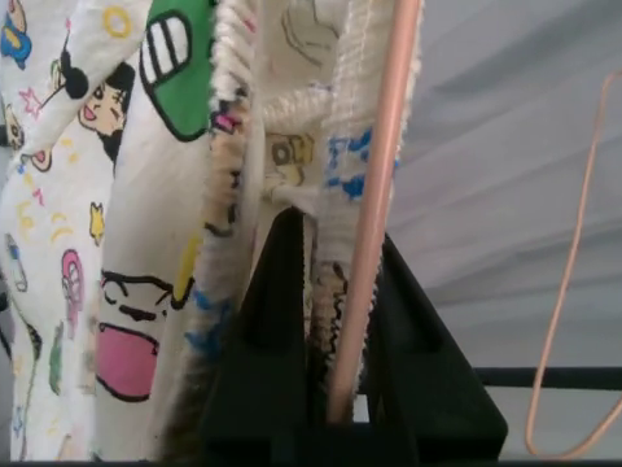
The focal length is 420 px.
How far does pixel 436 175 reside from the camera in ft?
3.931

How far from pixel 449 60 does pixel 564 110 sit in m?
0.300

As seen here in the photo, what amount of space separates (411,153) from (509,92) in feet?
0.973

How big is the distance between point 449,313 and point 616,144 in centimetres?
55.2

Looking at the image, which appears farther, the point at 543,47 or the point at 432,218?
the point at 432,218

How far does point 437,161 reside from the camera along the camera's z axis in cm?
118.2

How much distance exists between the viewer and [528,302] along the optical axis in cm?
103.6

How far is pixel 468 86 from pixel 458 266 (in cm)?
47.4

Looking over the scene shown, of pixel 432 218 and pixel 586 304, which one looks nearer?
pixel 586 304

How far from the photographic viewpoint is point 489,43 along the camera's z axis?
1.007 metres

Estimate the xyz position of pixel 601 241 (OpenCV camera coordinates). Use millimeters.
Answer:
(630, 18, 935)

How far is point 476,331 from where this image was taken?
3.756 feet

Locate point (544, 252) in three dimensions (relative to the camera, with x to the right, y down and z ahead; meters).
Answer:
(0.556, 0.045, 1.025)

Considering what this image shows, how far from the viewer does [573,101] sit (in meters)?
0.932

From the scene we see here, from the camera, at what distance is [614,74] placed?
82.8 cm

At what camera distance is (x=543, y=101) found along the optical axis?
971 mm

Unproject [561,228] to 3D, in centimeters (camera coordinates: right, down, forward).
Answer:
(58.1, -1.1, 100.0)

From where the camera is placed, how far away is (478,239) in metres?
1.156

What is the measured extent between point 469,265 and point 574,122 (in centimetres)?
42.3

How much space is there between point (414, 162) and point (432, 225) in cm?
18.9
